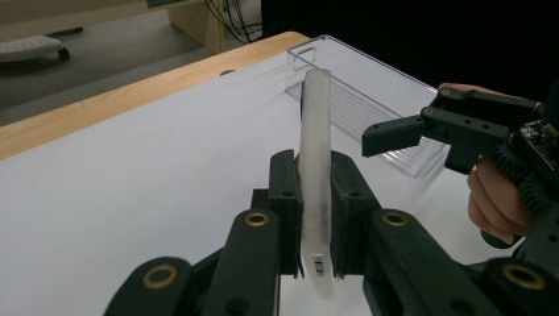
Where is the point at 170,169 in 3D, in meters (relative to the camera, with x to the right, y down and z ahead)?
(-0.132, 0.015, 0.349)

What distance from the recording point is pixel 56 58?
160.4 cm

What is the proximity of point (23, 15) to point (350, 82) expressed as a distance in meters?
1.28

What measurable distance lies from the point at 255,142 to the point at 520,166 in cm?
28.8

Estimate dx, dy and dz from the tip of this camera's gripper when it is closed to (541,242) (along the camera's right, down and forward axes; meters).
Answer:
(0.107, 0.032, 0.015)

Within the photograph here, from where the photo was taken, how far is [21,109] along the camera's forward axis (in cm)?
129.6

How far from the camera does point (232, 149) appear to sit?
38.1 centimetres

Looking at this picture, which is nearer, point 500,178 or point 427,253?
point 427,253

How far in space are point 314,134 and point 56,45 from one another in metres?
1.93

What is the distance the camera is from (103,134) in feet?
1.24

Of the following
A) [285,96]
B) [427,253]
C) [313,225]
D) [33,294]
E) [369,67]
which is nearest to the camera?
[427,253]

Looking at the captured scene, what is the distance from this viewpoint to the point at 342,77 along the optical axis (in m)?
0.53

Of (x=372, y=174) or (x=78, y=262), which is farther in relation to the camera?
(x=372, y=174)

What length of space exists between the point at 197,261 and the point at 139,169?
14.3 centimetres

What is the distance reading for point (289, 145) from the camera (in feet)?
1.29

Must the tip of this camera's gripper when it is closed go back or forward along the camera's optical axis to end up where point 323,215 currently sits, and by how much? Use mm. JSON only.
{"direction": "back", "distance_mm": 23}

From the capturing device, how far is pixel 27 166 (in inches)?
13.07

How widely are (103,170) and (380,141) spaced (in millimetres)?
314

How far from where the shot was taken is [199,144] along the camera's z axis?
0.38 metres

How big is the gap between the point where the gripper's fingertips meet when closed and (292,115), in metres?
0.34

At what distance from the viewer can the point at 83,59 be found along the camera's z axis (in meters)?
1.62

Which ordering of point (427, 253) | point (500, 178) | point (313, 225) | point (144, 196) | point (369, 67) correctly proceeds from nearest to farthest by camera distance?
point (427, 253)
point (313, 225)
point (500, 178)
point (144, 196)
point (369, 67)

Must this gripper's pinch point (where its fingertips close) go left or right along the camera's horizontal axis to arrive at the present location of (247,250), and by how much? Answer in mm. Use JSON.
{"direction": "left", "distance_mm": 17}

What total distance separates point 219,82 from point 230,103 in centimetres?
6.1

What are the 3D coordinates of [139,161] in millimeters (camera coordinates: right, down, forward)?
(-173, 5, 352)

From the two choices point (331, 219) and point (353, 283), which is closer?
point (331, 219)

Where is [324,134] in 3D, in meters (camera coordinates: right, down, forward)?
(0.017, -0.008, 0.108)
